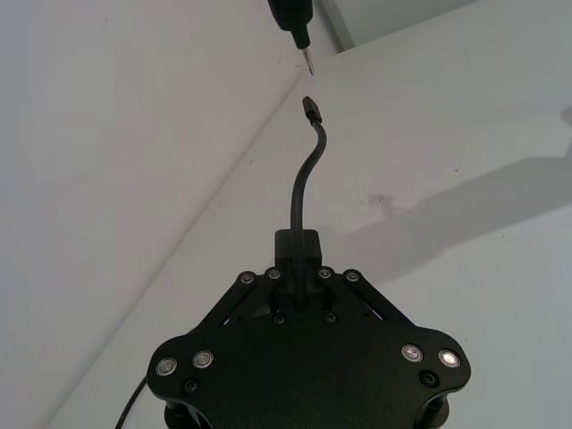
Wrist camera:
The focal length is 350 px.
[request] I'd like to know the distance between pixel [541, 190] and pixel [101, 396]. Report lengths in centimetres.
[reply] 49
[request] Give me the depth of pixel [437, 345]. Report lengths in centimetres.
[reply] 11
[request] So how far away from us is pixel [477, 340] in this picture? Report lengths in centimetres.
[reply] 25
